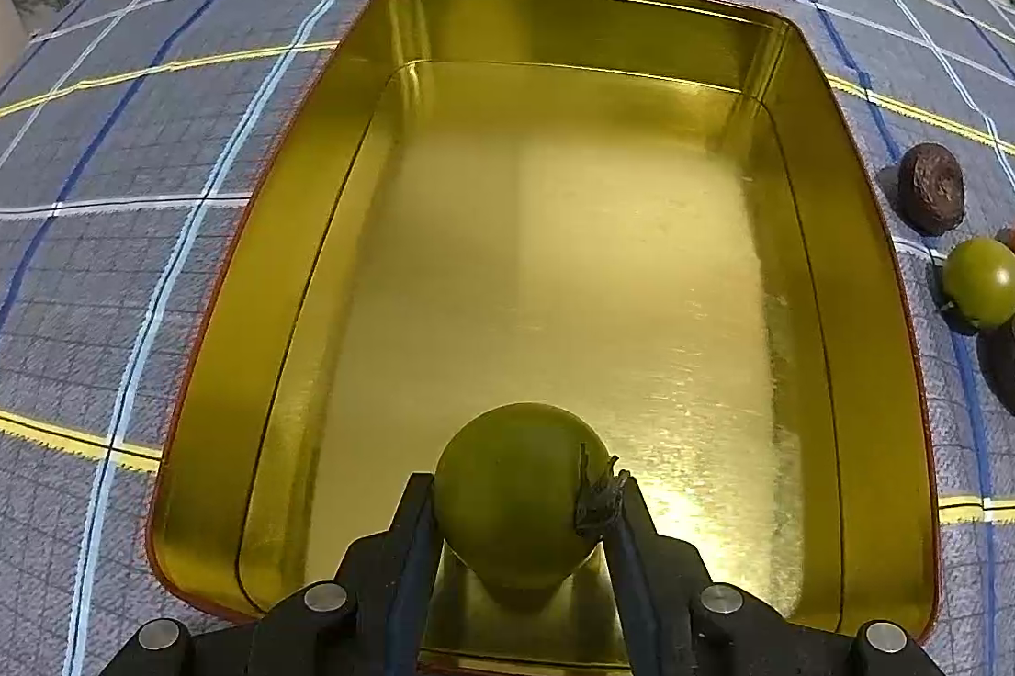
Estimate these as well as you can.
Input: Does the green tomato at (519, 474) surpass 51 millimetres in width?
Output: No
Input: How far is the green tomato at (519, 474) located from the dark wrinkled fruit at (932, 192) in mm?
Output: 210
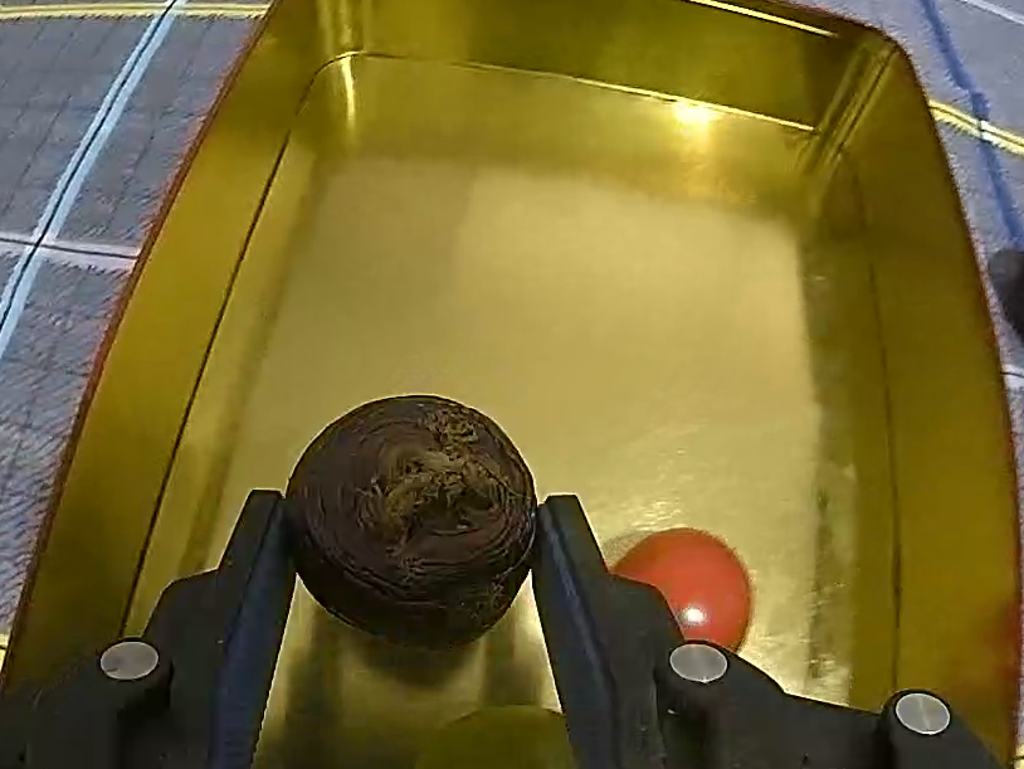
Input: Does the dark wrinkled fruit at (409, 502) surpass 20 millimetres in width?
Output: Yes
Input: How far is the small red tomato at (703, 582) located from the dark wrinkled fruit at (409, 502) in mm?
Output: 65
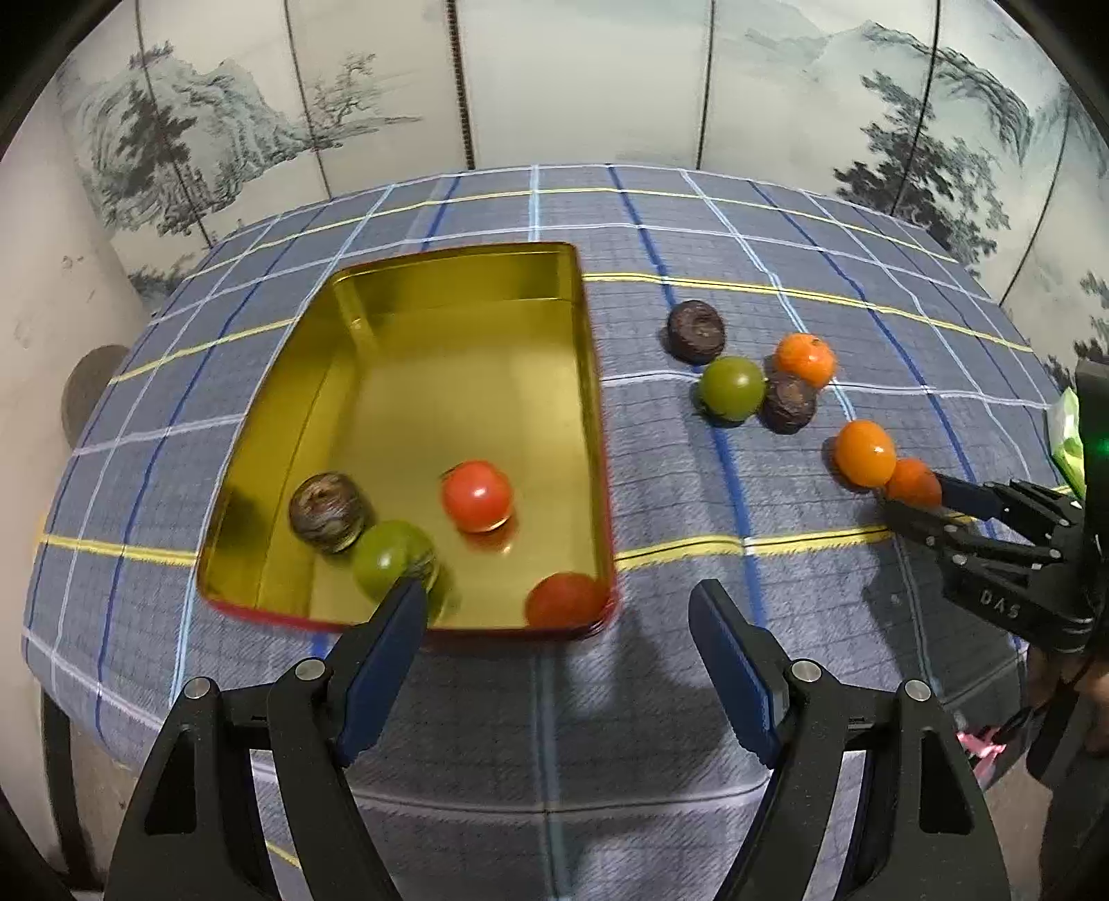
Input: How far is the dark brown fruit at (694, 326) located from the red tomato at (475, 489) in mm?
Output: 164
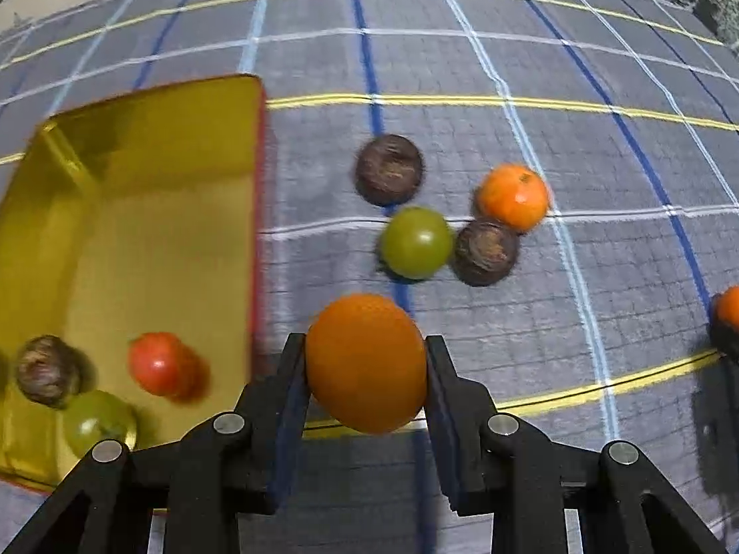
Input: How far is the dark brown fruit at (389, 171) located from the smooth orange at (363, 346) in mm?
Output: 142
